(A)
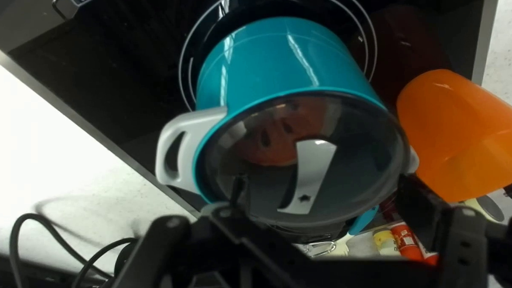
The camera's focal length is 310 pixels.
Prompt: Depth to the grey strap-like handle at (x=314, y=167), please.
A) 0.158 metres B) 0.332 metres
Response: A)

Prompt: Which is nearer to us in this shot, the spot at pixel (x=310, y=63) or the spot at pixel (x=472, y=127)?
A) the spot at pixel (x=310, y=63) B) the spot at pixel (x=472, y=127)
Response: A)

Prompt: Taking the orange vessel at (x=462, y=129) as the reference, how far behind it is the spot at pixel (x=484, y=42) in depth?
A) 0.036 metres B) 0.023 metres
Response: A)

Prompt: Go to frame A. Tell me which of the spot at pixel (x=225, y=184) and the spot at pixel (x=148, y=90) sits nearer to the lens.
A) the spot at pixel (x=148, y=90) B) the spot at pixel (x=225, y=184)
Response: B)

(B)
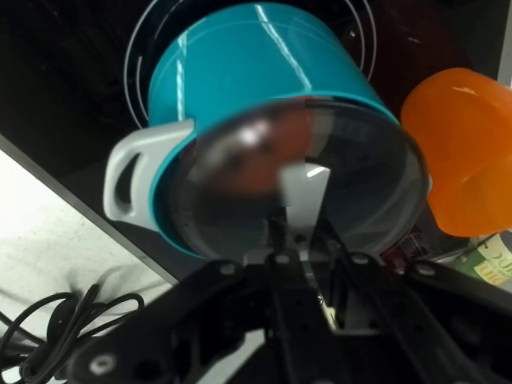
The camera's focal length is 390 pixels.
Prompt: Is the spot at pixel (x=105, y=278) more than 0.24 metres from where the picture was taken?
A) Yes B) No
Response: A)

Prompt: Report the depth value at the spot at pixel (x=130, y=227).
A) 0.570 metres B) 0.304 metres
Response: B)

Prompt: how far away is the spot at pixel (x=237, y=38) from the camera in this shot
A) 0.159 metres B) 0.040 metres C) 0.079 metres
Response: A)

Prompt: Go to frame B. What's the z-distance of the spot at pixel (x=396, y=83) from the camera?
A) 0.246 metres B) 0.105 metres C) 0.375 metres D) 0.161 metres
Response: A)

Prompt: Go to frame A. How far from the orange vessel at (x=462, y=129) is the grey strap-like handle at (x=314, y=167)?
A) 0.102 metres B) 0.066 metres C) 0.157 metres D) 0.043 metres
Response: A)

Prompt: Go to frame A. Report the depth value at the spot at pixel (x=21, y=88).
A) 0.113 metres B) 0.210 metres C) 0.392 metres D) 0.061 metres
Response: B)

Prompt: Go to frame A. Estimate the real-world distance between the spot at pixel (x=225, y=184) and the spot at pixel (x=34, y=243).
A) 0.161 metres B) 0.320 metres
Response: B)

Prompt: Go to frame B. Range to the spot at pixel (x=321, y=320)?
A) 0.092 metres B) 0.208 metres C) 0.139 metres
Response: A)

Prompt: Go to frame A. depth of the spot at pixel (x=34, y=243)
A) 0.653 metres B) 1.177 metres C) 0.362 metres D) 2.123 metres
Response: C)

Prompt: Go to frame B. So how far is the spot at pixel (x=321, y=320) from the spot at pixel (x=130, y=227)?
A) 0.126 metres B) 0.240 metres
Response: B)

